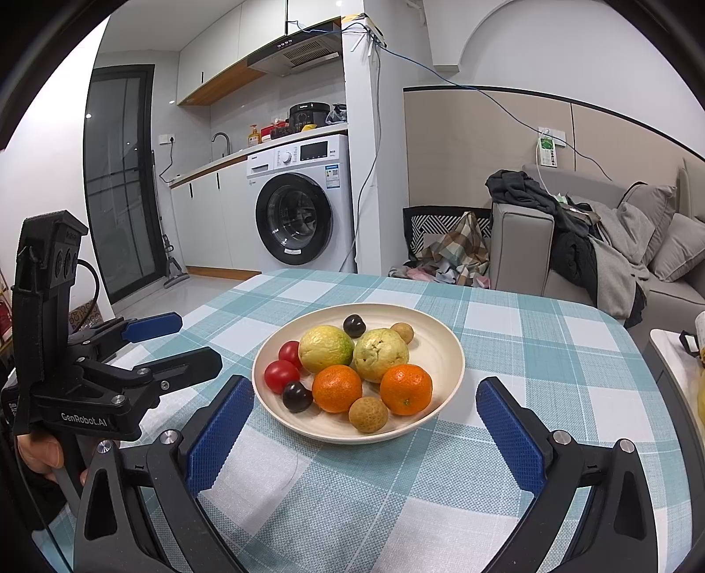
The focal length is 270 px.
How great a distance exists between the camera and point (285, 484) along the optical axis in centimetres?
15.3

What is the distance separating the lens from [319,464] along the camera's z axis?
17.0 centimetres

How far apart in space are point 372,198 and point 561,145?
115.1 cm

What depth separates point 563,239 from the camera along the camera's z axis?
0.699 metres

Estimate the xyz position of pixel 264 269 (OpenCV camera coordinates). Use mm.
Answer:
(-645, -229, 1634)

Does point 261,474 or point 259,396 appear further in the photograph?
point 259,396

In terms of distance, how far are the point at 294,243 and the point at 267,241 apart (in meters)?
0.163

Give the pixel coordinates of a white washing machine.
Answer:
[304, 203]

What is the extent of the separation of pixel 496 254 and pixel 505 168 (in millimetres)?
762

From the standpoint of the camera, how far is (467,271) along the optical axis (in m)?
1.294

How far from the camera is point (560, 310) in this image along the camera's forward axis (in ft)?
1.092

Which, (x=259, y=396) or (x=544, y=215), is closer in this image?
(x=259, y=396)

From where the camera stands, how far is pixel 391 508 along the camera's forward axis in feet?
0.444

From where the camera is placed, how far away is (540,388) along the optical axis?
0.211m

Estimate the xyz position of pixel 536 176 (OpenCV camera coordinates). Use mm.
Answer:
(913, -690, 1109)

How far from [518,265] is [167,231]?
256.3 centimetres

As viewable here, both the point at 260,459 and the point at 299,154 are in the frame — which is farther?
the point at 299,154

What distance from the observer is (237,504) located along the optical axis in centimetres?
13.4
